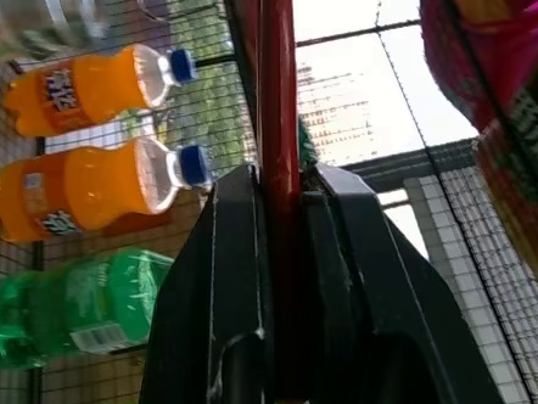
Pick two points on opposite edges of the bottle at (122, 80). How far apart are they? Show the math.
Physical span ≈ 15.3 cm
Endpoints: (12, 112), (192, 61)
Span in the image = √((192 - 12)² + (112 - 61)²) = 187 px
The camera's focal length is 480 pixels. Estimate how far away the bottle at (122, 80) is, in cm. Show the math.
Distance = focal length × physical span / span in the image = 480 × 15.3 / 187 = 39.3 cm
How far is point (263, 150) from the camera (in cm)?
7.9
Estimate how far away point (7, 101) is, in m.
0.388
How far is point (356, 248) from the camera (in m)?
0.067
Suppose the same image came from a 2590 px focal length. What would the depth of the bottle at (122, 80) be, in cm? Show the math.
Distance = focal length × physical span / span in the image = 2590 × 15.3 / 187 = 211.9 cm
